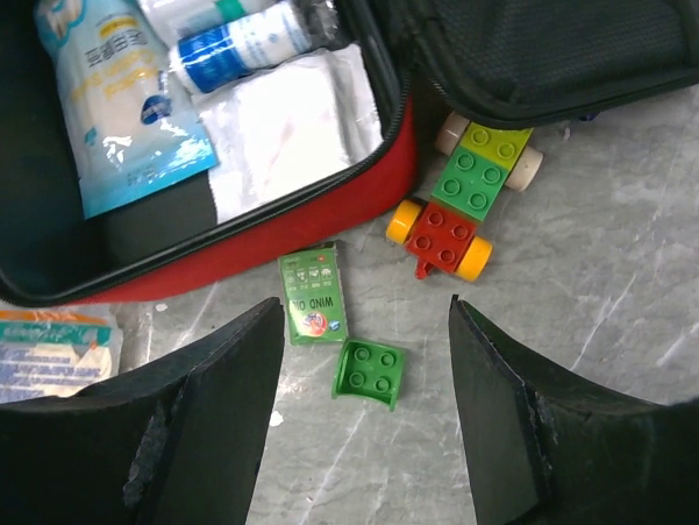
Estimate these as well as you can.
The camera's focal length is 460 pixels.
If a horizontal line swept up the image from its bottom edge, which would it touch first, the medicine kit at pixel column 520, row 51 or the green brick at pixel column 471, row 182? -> the green brick
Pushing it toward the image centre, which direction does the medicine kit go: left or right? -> left
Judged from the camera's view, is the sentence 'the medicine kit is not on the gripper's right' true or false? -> false
